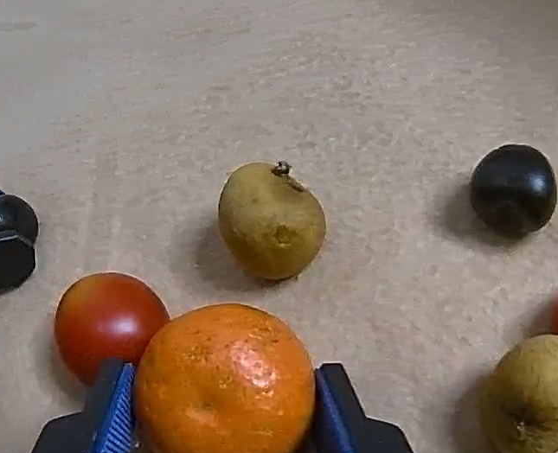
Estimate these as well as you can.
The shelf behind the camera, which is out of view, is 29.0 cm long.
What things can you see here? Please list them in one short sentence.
I can see a mandarin, a red tomato, two yellowish-brown round fruits, a dark round fruit, a black object at the left edge, a bit of something red at the right edge and the gripper's jaws.

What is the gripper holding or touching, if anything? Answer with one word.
Mandarin

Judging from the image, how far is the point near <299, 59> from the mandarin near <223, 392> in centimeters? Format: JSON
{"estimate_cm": 12.1}

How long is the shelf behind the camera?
29.0 cm

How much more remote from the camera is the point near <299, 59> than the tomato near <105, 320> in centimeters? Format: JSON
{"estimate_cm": 5.8}

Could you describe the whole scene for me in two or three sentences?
A gripper with black and blue jaws reaches in from the bottom of the view, with an orange mandarin between them. Around it on a pale beige surface are a red tomato, two yellowish-brown fruits and a shiny dark round fruit. A black object is cut off at the left edge, and a sliver of something red shows at the right edge.

